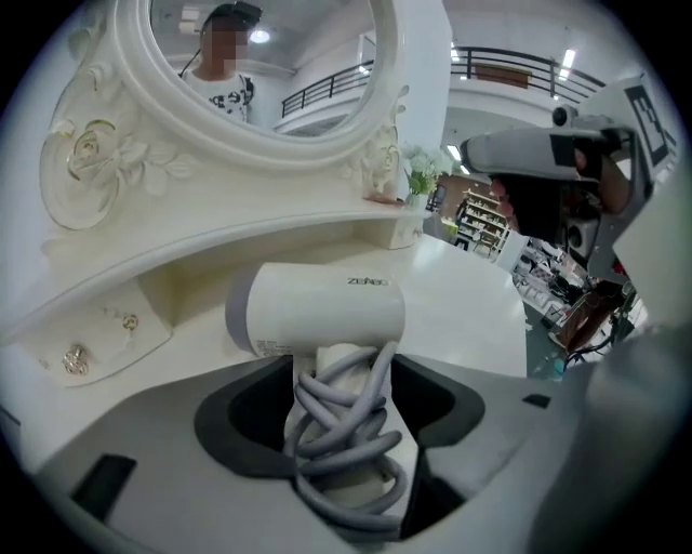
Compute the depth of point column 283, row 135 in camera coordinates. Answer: Approximately 18 centimetres
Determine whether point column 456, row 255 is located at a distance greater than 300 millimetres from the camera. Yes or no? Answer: Yes
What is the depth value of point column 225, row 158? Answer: Approximately 15 centimetres
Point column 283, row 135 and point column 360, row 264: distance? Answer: Approximately 24 centimetres
